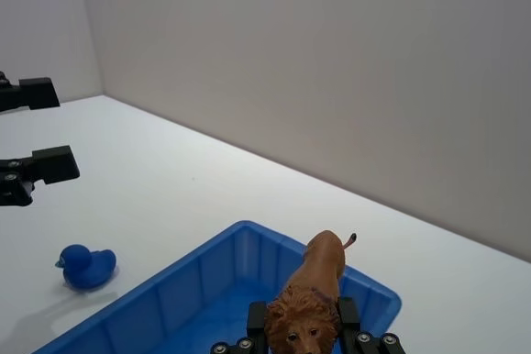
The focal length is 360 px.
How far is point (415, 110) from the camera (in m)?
0.475
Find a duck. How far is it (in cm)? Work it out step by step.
Position in the image: (88, 270)
Endpoints: (81, 289), (88, 249)
Apparent size = √((88 - 81)² + (289 - 249)²) = 41 px
Real size ≈ 4.1 cm
Distance from the camera = focal length × real size / apparent size = 360 × 4.1 / 41 = 36.0 cm
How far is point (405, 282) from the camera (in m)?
0.418
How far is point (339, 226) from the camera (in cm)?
50.0
